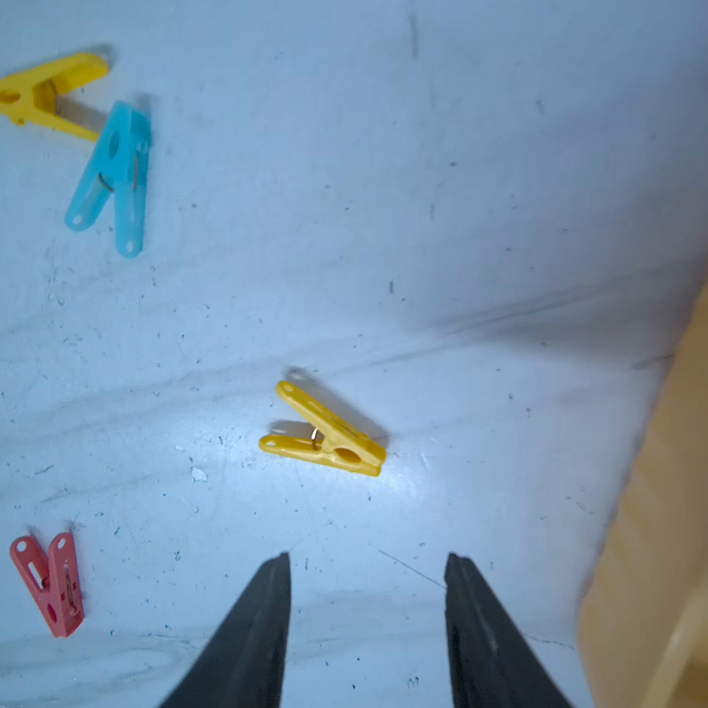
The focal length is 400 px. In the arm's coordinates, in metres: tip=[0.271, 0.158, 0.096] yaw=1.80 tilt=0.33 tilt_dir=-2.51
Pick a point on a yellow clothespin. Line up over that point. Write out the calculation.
Yellow clothespin: pixel (348, 451)
Where the gripper would land: (397, 442)
Gap right in the picture ≈ -0.022 m
Gap up in the picture ≈ -0.005 m
Picture right, in the arm's axes = (cos(yaw), sin(yaw)) = (cos(1.80), sin(1.80)) = (-0.227, 0.974)
Picture up, in the arm's axes = (-sin(yaw), cos(yaw)) = (-0.974, -0.227)
Move = gap right × picture right + gap up × picture up = -0.022 × (-0.227, 0.974) + (-0.005) × (-0.974, -0.227) = (0.010, -0.020) m
Goal = tip + move = (0.271, 0.158) + (0.010, -0.020) = (0.281, 0.138) m
Distance to move = √(0.010² + (-0.020)²) = 0.022 m
Lined up before moving (within 0.02 m)? 0.022 ≥ 0.02, so no
